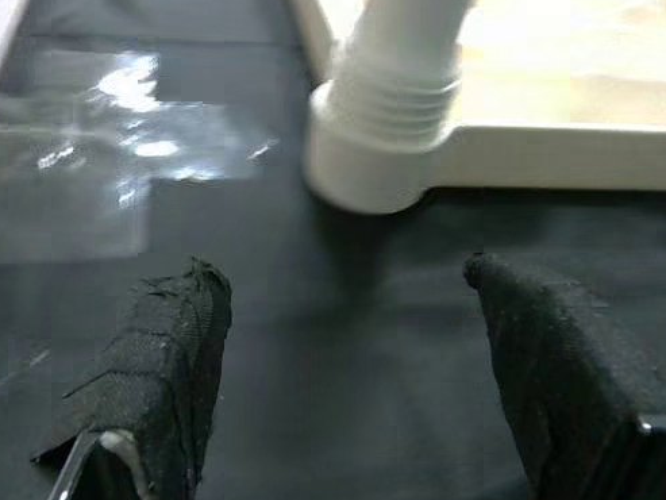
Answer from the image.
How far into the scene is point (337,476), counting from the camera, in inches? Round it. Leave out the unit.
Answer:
6
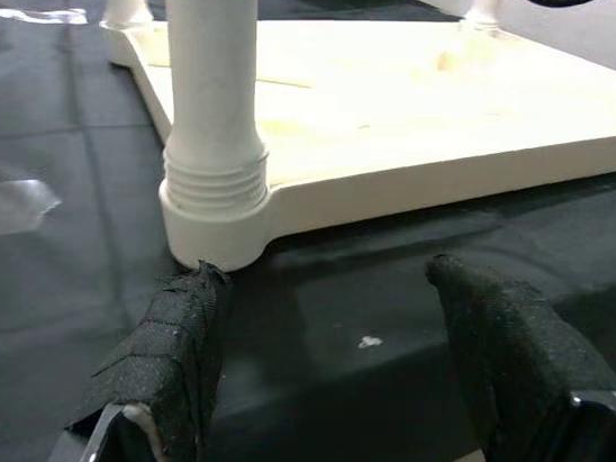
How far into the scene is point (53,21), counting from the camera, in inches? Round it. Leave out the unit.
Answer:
23
